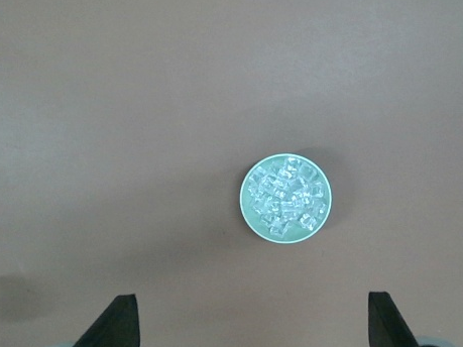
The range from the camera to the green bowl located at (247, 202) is 59 centimetres.
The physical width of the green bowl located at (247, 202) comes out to 14 centimetres.
